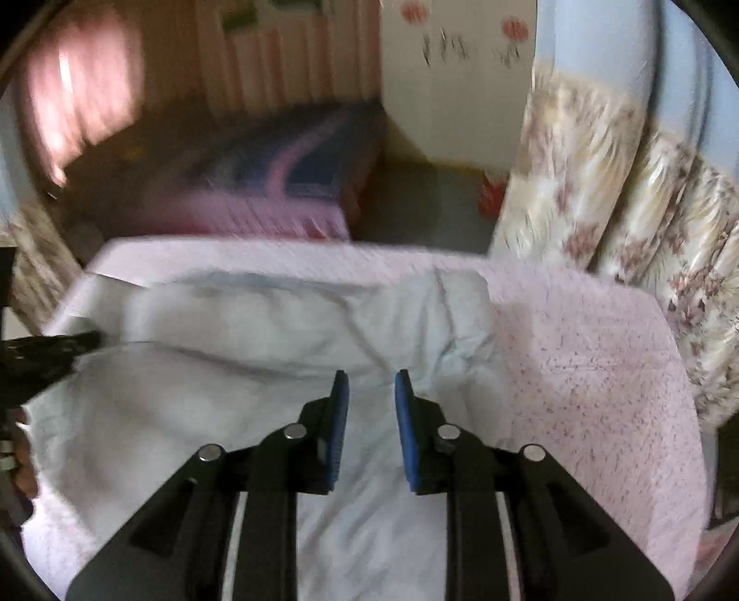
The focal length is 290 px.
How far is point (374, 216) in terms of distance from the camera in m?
1.699

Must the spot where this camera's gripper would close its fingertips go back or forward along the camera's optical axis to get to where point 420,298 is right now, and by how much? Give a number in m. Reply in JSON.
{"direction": "forward", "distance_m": 0.066}

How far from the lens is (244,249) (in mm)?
344

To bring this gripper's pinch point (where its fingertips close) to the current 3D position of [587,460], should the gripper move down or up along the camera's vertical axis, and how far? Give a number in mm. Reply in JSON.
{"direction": "down", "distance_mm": 91}

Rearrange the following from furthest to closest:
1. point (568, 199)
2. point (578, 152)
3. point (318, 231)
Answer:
point (318, 231), point (568, 199), point (578, 152)

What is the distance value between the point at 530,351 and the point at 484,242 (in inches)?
57.40

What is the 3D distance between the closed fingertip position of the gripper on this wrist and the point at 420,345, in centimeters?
6.2

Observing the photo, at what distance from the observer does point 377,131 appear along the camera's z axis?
4.985 ft

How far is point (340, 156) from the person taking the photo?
1.095m

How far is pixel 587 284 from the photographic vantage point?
28.0 centimetres

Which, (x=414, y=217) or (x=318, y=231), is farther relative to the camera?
(x=414, y=217)

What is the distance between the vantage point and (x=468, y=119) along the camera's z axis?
5.999 ft

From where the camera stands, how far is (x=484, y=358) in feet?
0.542

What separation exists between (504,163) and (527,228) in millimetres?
2205

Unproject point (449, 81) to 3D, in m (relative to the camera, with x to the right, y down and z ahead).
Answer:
(0.603, -1.709, 1.615)

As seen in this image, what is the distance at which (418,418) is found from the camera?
8.6cm

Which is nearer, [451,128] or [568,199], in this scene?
[568,199]

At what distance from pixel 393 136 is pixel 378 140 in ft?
2.109

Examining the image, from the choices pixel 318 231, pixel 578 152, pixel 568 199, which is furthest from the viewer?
pixel 318 231

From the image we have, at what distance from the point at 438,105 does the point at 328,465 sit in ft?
7.940

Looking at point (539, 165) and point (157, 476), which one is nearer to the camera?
point (157, 476)

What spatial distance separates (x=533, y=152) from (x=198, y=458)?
41.8 centimetres

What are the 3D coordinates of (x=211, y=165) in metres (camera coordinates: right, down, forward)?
(-0.822, -0.714, 1.170)

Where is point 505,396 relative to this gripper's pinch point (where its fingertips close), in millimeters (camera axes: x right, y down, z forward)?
(83, 21, 25)

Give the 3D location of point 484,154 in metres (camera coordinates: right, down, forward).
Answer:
(0.964, -1.264, 2.014)

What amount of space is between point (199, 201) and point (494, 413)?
1.464m

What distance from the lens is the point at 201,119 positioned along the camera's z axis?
233.2 centimetres
